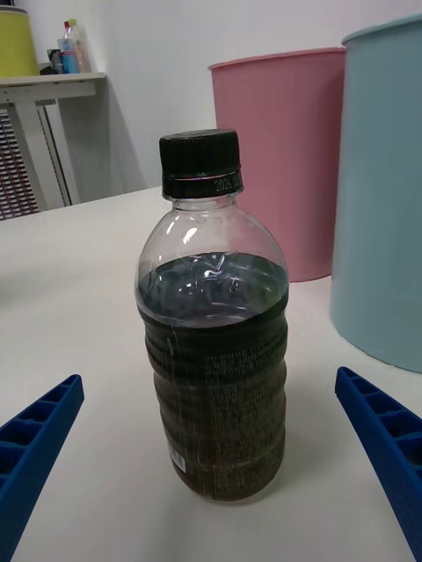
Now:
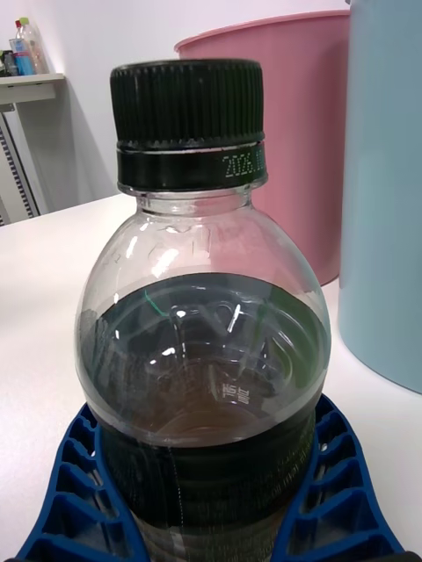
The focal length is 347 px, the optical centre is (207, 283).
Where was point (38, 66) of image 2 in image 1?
[82, 64]
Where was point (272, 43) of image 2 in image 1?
[287, 72]
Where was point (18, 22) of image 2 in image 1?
[66, 23]
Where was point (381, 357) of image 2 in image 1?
[360, 336]
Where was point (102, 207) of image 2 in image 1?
[134, 200]
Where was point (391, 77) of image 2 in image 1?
[369, 112]
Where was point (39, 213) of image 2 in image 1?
[71, 203]
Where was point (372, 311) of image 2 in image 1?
[354, 297]
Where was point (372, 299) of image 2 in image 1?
[354, 287]
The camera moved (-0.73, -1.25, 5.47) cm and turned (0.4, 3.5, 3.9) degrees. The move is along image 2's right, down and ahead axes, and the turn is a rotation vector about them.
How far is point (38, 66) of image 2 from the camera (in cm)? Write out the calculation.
Same point in image 1: (82, 64)
Lens distortion: too large to triangulate
Depth by eye ≈ 131.3 cm
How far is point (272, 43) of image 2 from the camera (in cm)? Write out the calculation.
Same point in image 1: (287, 72)
Lens distortion: too large to triangulate
Depth by eye ≈ 23.5 cm
